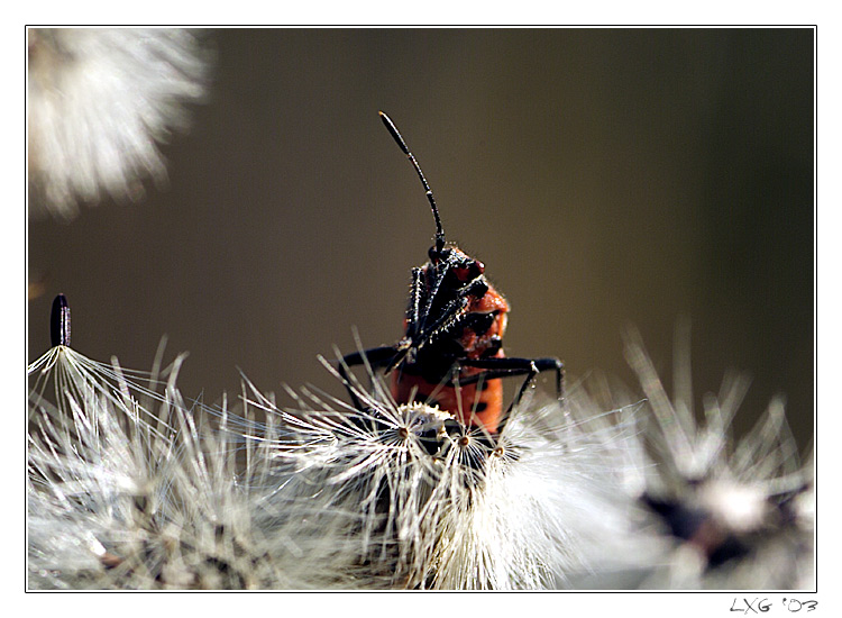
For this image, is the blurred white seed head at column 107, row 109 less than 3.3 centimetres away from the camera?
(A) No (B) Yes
A
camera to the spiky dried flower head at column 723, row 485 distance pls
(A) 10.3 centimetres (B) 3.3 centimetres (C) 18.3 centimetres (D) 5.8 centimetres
D
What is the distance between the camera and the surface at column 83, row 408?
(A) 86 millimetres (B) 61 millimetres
B
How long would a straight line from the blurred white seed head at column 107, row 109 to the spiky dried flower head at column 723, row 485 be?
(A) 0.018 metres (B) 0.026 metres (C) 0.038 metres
C
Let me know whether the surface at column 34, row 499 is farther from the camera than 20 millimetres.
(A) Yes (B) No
A
